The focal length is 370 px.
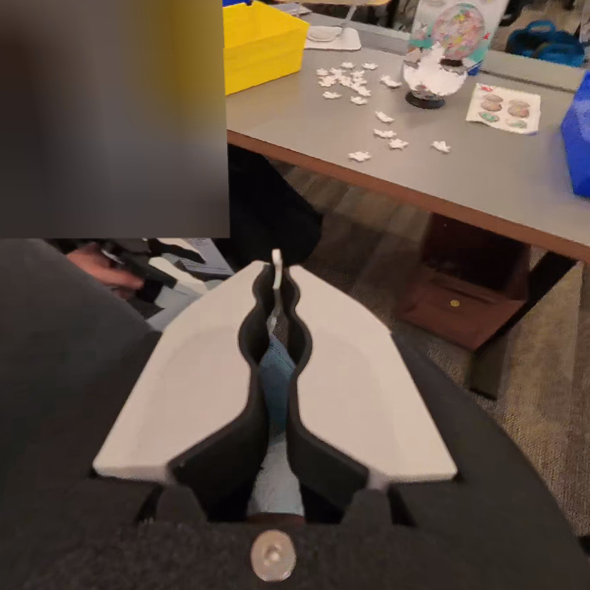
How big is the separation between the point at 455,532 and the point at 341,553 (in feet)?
0.06

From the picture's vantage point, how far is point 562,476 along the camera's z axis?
1.04 meters

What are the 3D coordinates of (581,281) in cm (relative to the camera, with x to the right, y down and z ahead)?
(111.2, -5.3, 149.3)

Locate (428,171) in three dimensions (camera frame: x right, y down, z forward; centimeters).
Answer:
(25.2, -23.6, 71.7)

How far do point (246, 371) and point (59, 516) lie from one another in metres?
0.04

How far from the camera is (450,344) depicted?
4.175 ft

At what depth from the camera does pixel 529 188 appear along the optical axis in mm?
700

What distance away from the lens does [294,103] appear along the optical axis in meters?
0.85

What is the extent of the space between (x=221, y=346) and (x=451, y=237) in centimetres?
147.8

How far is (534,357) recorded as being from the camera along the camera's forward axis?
126.8cm

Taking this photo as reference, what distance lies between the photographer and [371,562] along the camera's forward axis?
0.05m

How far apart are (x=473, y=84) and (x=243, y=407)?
1150 millimetres

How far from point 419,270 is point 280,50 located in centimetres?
69.9

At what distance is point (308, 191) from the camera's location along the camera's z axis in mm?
1736

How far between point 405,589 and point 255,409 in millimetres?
38

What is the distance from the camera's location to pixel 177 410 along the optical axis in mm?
72

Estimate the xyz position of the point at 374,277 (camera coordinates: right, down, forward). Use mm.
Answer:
(305, -69, 1440)

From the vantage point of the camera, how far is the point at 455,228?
54.63 inches
